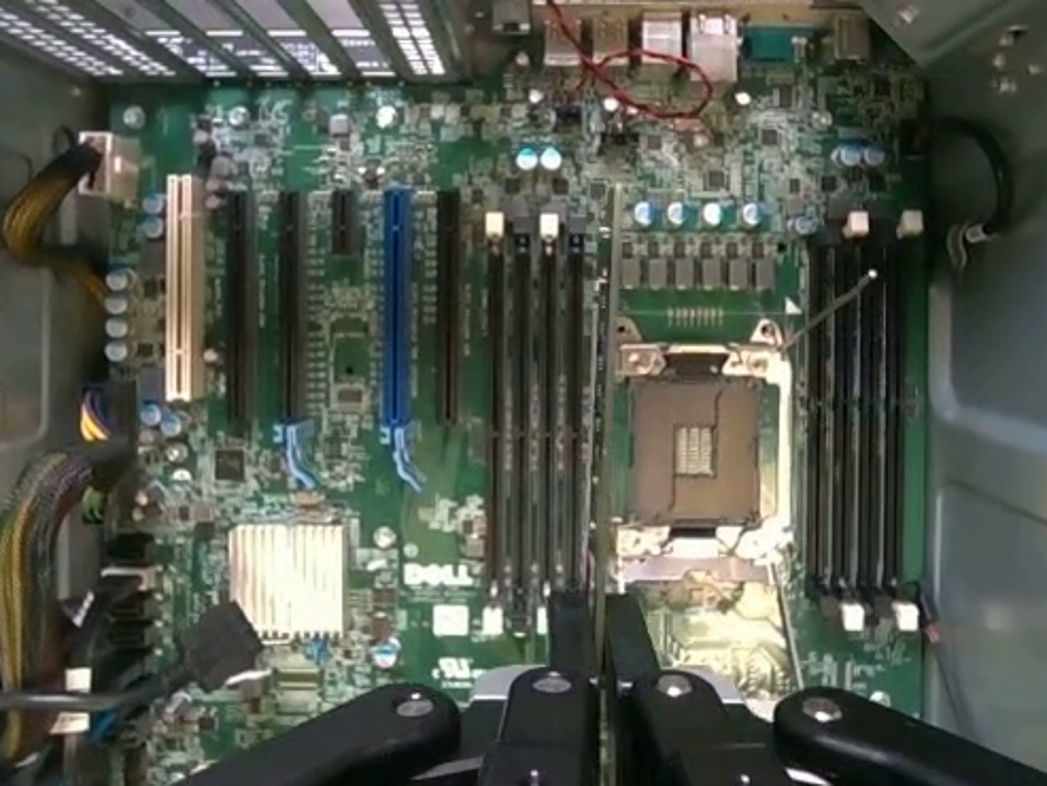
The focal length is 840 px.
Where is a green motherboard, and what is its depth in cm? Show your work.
Pixel: (393, 442)
Endpoints: (141, 436), (921, 361)
Apparent span = √((921 − 141)² + (436 − 361)²) = 784 px
Real span ≈ 30.4 cm
Distance from the camera = focal length × real span / apparent span = 840 × 30.4 / 784 = 32.6 cm
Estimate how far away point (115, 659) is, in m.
0.319
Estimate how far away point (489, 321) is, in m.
0.328
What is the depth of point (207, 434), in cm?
33.1
